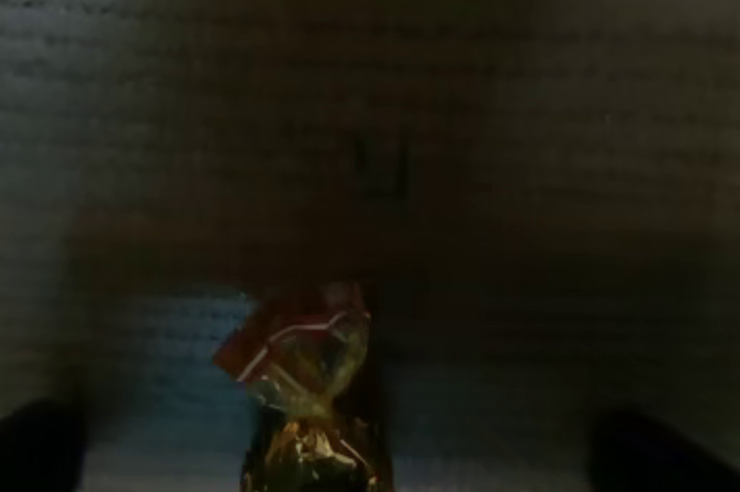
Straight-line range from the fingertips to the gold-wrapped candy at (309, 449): 1.9 centimetres.
